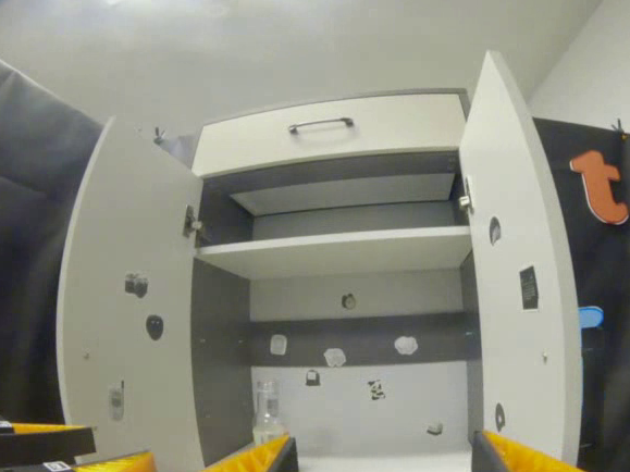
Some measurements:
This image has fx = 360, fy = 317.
how far is the spot at pixel (x=282, y=213) from the spot at pixel (x=526, y=151) in real life
Roughly is fine.
672 millimetres
What is the distance between the camera and the spot at pixel (x=370, y=83)? Roughly is fine.
2217 millimetres
Which is the closer of the two, the spot at pixel (x=263, y=349) or the spot at pixel (x=174, y=177)?
the spot at pixel (x=174, y=177)
quick q: the spot at pixel (x=164, y=202) under 300 millimetres from the cam?
nope
Distance of the spot at pixel (x=168, y=79) from the lens? Roughly is fine.
2058 millimetres
Distance of the spot at pixel (x=164, y=202) relative to the spot at pixel (x=168, y=79)? Roughly is fine.
2126 millimetres
